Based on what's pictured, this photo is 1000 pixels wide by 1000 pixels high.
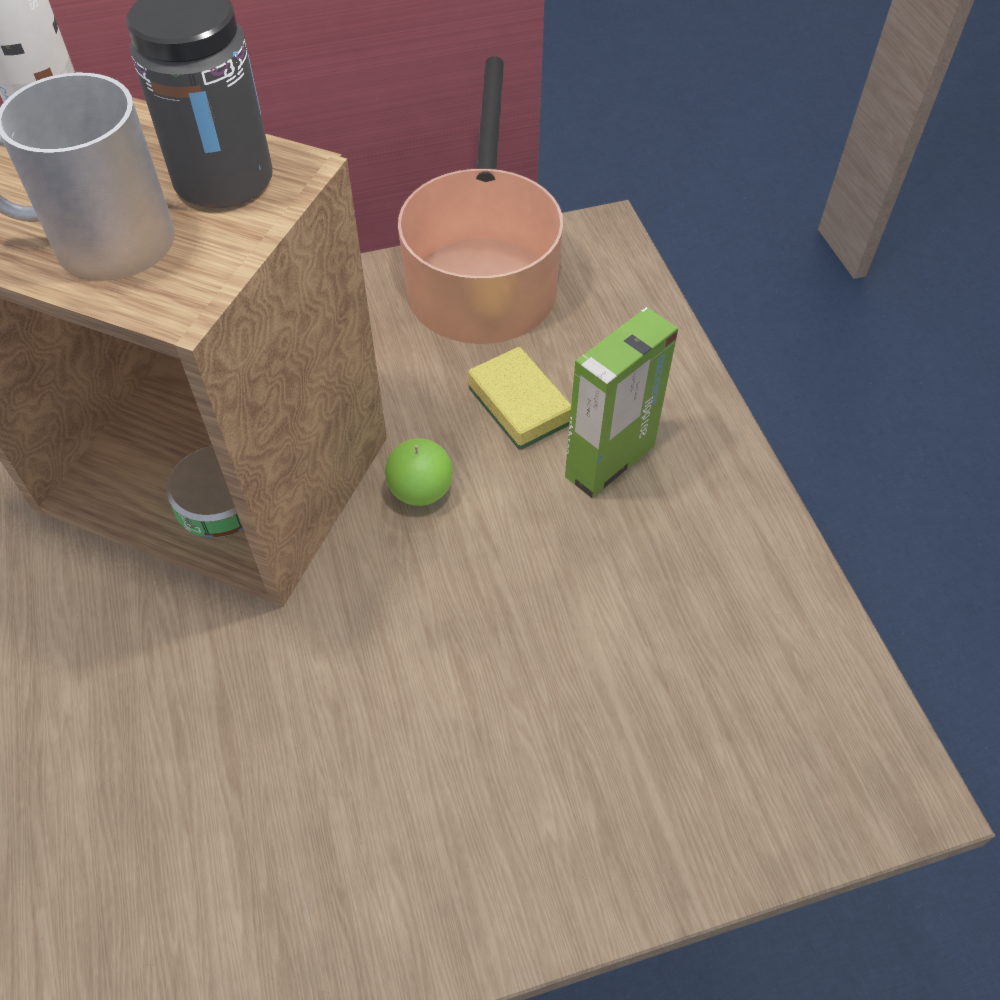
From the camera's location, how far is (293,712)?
2.768 ft

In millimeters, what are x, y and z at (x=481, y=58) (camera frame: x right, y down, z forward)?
(-26, -611, 1415)

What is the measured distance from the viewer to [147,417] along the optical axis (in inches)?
39.67

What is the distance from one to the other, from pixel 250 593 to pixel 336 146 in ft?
2.64

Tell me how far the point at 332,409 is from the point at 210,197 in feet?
0.71

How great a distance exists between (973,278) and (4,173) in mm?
2165

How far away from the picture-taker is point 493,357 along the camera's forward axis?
1071 millimetres

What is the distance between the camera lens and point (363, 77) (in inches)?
54.54

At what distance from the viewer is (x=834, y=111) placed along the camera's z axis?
106.03 inches

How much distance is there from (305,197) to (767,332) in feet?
5.53

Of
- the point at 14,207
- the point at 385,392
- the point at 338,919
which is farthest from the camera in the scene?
the point at 385,392

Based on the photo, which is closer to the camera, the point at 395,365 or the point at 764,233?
the point at 395,365

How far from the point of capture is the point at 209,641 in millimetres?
881

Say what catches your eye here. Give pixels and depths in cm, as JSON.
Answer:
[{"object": "jar", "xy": [201, 99], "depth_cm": 63.7}, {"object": "sponge", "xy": [519, 397], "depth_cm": 100.3}]

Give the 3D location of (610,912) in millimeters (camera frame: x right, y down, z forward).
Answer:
(82, 304, 754)

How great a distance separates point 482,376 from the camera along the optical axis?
1019 millimetres

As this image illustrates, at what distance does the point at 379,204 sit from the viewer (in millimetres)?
1560

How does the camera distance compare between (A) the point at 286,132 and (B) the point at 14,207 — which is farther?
(A) the point at 286,132
